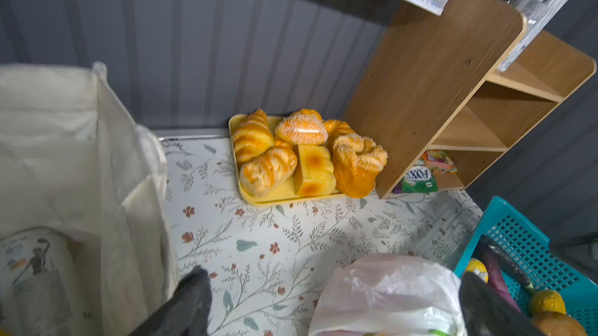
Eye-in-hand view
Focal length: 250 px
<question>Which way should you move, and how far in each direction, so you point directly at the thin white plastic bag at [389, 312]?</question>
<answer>2.5in right, 7.7in down</answer>
